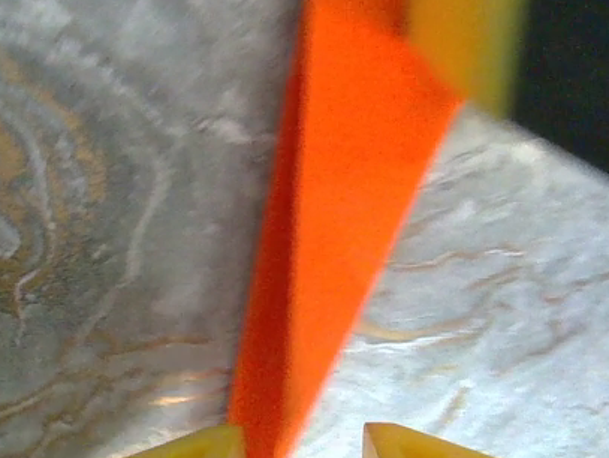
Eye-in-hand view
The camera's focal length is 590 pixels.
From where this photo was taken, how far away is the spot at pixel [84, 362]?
roughly 9.2 cm
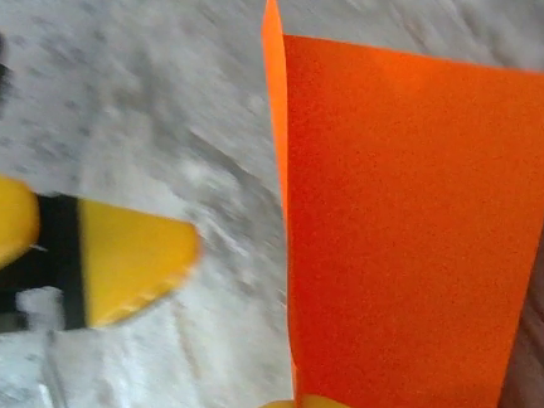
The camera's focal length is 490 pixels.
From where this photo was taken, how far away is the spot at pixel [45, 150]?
roughly 60.6 cm
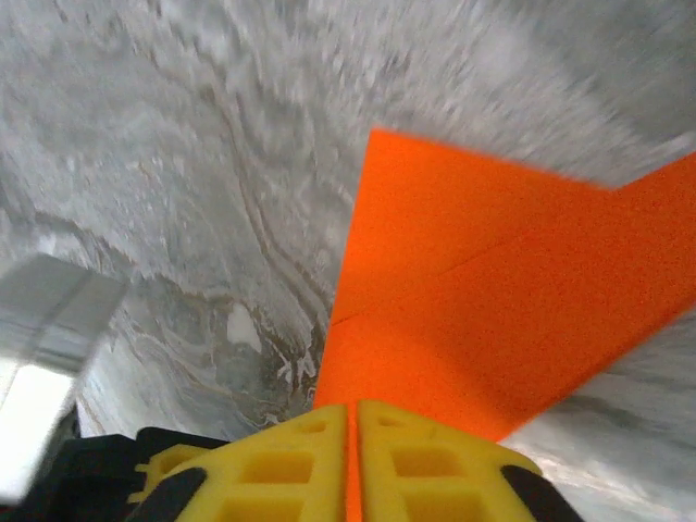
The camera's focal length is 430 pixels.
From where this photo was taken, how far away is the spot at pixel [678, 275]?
roughly 7.8 cm
